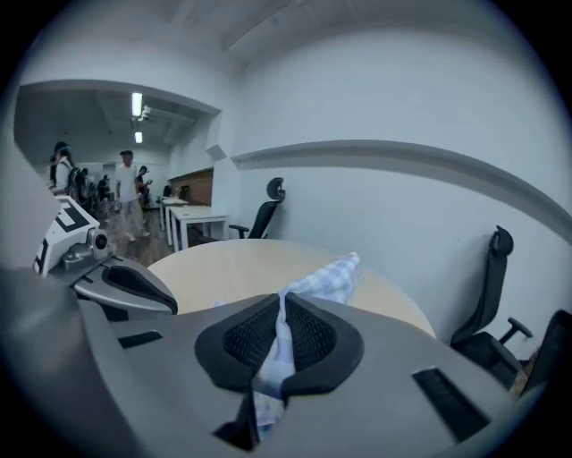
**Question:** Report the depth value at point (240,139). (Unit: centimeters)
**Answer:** 140.3

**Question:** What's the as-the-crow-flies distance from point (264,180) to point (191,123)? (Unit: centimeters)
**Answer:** 310.3

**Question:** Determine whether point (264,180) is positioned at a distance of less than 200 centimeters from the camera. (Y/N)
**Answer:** Y

